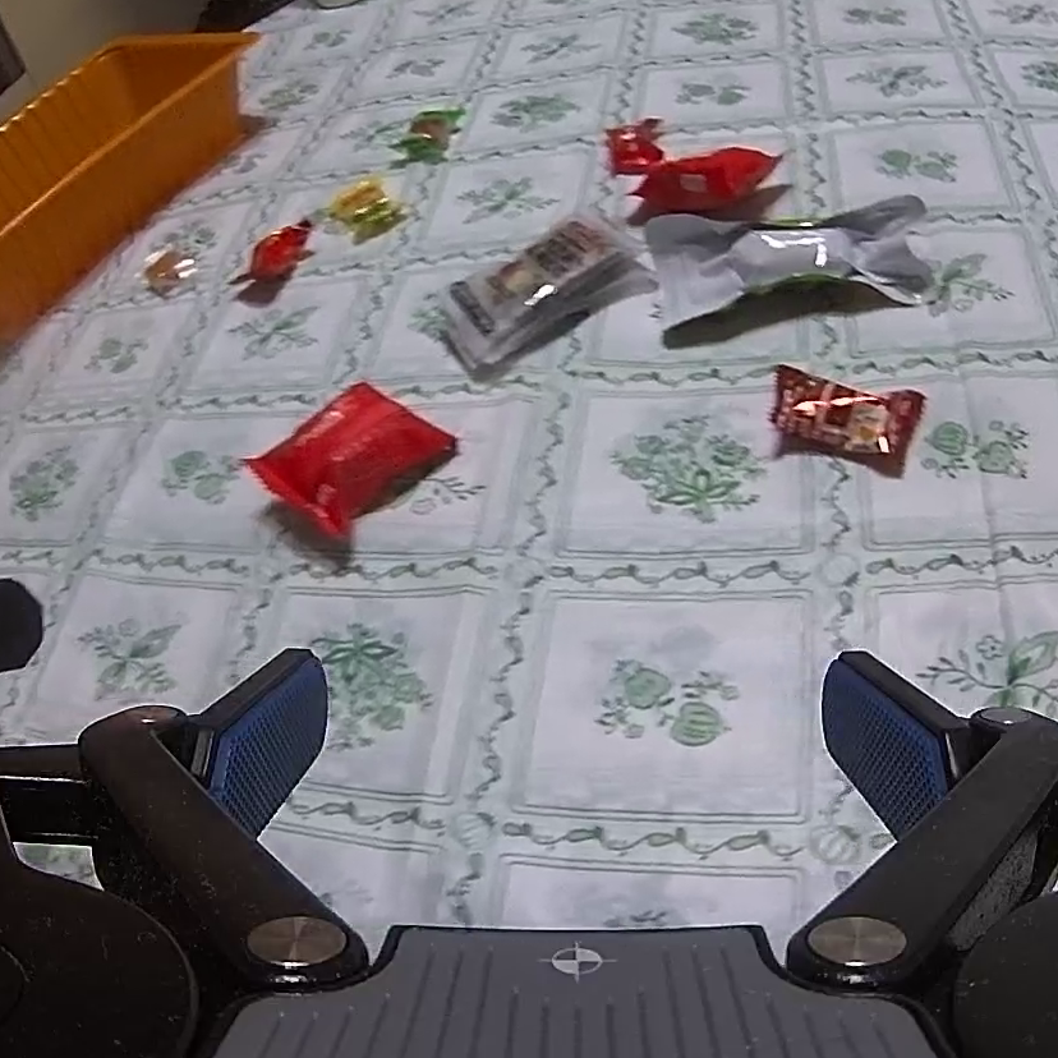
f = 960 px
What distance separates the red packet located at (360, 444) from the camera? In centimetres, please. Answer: About 33.8 centimetres.
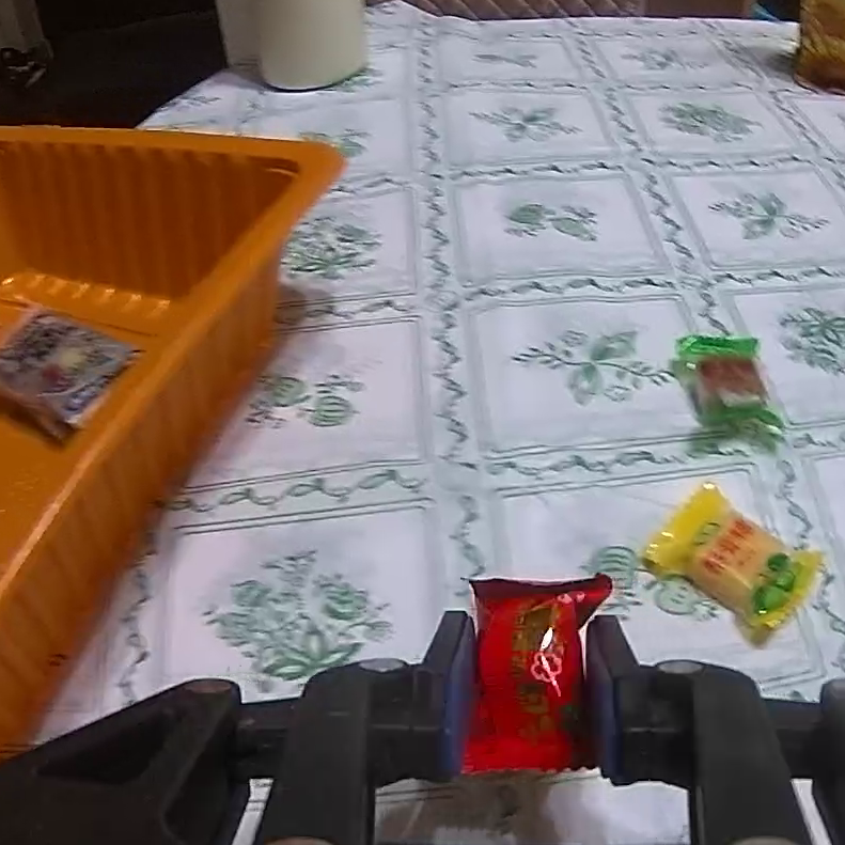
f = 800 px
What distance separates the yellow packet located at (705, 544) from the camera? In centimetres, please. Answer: About 21.8 centimetres.
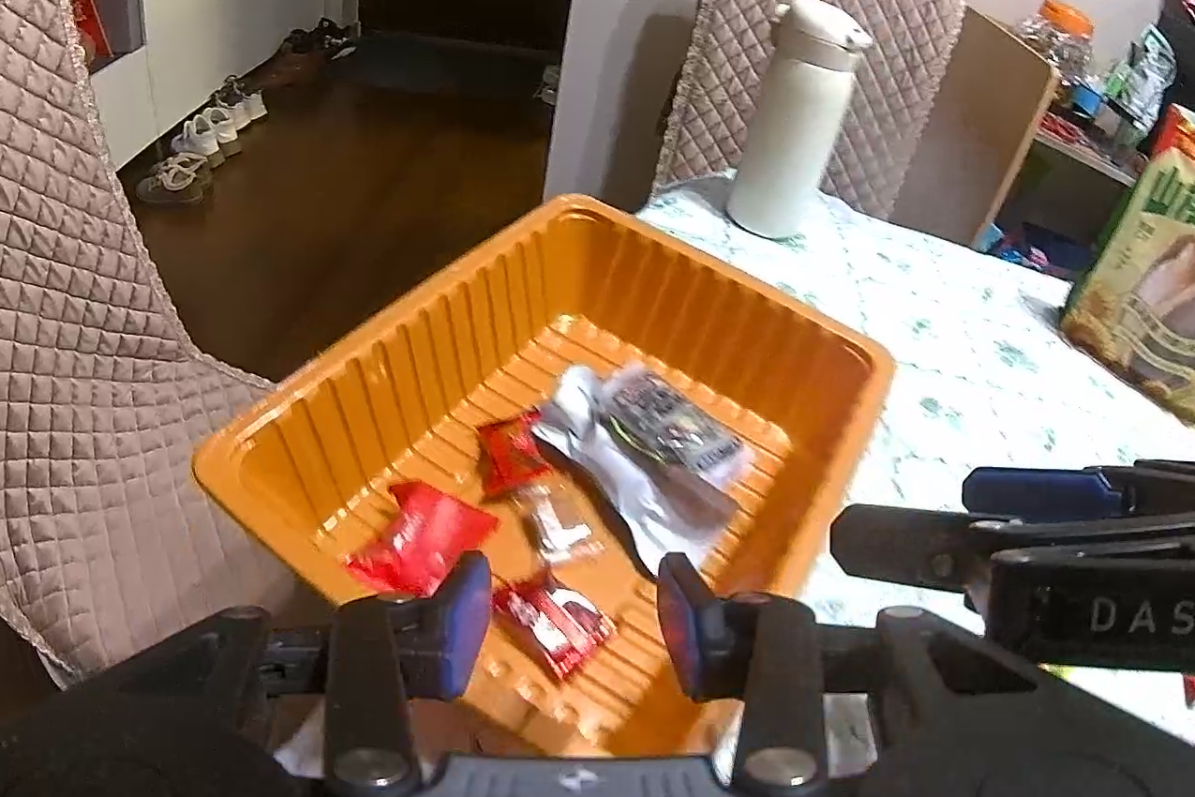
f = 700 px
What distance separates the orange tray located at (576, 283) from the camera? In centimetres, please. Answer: About 41.0 centimetres.
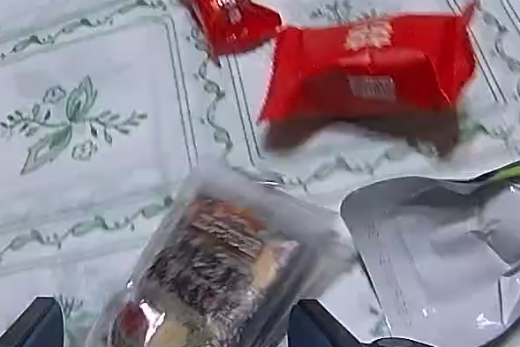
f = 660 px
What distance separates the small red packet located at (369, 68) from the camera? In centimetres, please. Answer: About 17.7 centimetres.
